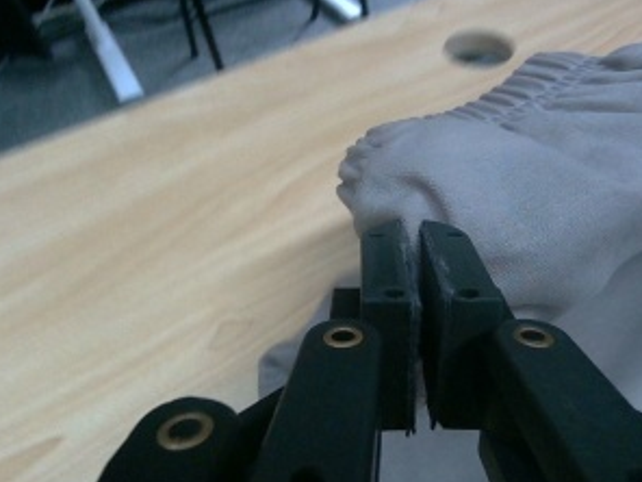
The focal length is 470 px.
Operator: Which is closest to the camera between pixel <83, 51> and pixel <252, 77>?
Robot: Pixel <252, 77>
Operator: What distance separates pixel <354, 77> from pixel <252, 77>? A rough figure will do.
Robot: 7 cm
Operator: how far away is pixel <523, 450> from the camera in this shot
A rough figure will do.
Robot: 6 cm
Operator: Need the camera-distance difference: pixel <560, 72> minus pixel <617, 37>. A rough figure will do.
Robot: -16 cm
